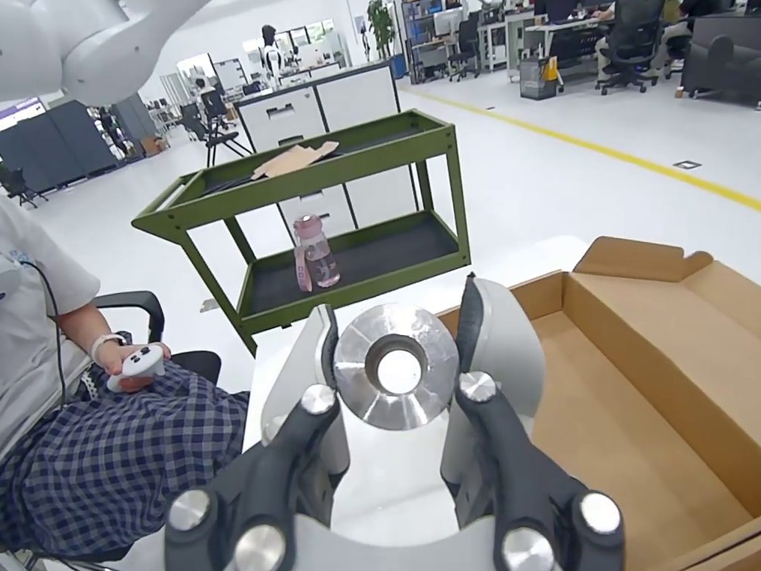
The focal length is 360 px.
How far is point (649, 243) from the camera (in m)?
0.471
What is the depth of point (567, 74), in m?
4.494
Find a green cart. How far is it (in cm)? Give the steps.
Location: (317, 177)
Endpoints: (198, 273), (459, 163)
Size in pixels = √((459 - 198)² + (273 - 163)²) = 283 px
Physical size ≈ 64.9 cm
Distance = focal length × physical size / size in pixels = 360 × 64.9 / 283 = 82.6 cm
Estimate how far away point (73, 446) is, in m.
0.483
